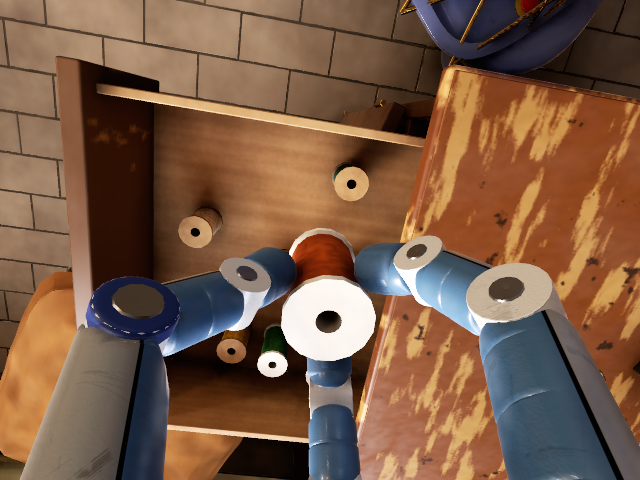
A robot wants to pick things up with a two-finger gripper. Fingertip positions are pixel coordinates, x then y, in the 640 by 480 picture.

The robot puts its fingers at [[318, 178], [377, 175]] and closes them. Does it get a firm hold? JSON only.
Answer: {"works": true}

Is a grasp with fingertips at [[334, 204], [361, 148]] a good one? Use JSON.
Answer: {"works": false, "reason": "blocked"}

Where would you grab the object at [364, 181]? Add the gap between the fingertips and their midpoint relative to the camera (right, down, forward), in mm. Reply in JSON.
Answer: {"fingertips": [[317, 183], [378, 171]], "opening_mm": 62, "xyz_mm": [28, -63, 344]}

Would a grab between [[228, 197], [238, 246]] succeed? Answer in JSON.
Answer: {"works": false, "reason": "slips"}

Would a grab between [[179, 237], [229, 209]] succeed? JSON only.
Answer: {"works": false, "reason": "blocked"}

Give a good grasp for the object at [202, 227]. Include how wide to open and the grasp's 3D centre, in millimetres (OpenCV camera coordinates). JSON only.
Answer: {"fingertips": [[203, 256], [208, 188]], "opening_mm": 74, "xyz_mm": [-118, -17, 356]}

